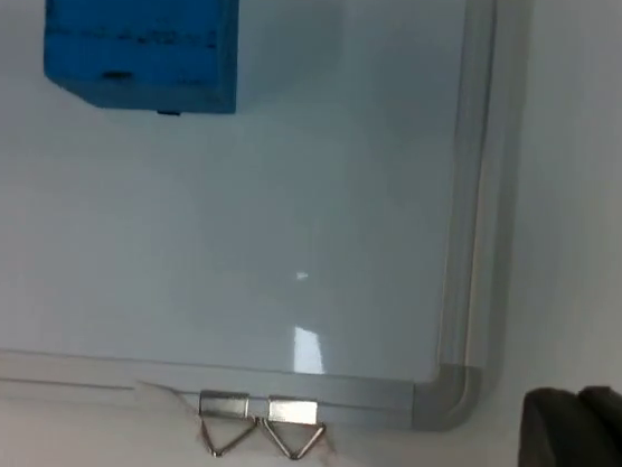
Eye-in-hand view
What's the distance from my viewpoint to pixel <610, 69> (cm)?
25.2 cm or so.
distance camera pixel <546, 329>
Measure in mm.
It's about 251 mm away.
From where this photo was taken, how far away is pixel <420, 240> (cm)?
Roughly 24.7 cm from the viewpoint.
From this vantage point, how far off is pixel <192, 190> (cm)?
Roughly 24.9 cm.
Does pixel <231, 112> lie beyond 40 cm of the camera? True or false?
false
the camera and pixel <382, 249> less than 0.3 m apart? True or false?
true
